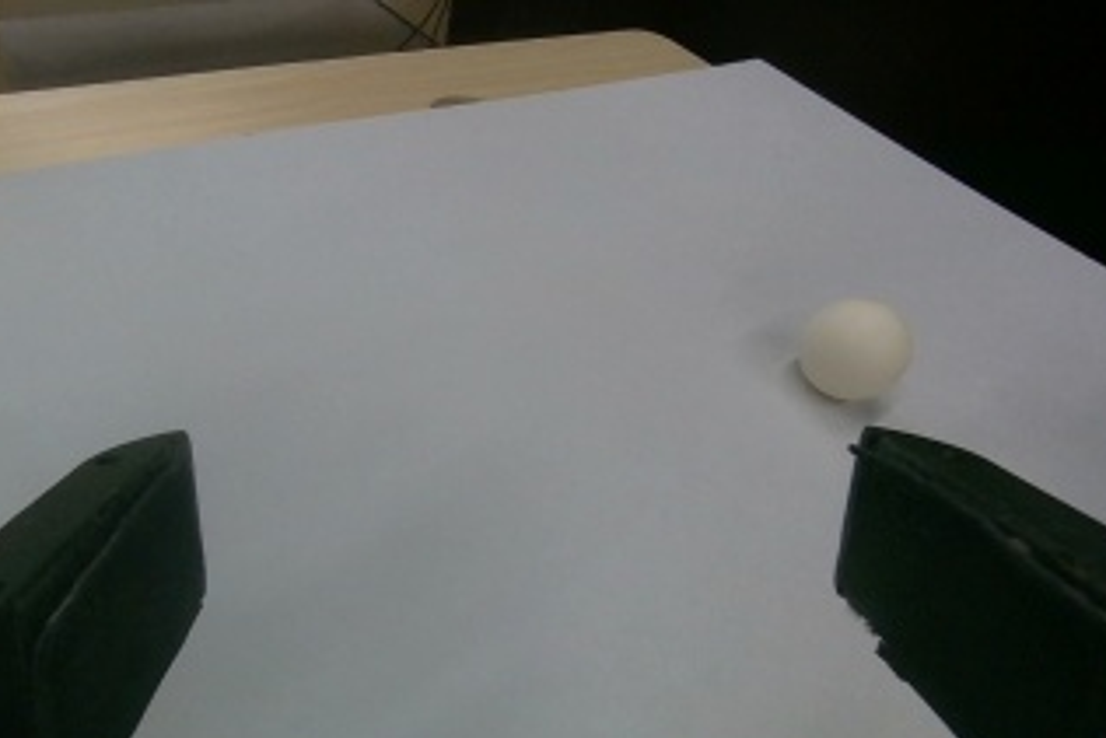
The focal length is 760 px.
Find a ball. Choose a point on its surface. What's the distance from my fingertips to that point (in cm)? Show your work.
Where the fingertips would meet: pixel (510, 470), depth ≈ 11.4 cm
Ball: pixel (855, 348), depth ≈ 28.2 cm
Forward = object depth - fingertip depth = 28.2 - 11.4 = 16.8 cm
Right of the fingertips ≈ 14.4 cm
Down from the fingertips ≈ -3.5 cm
Distance = √(forward² + right² + down²) = √(16.8² + 14.4² + (-3.5)²) = 22.4 cm
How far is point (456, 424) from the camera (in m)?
0.26
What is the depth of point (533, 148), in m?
0.40
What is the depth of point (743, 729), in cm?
20.6
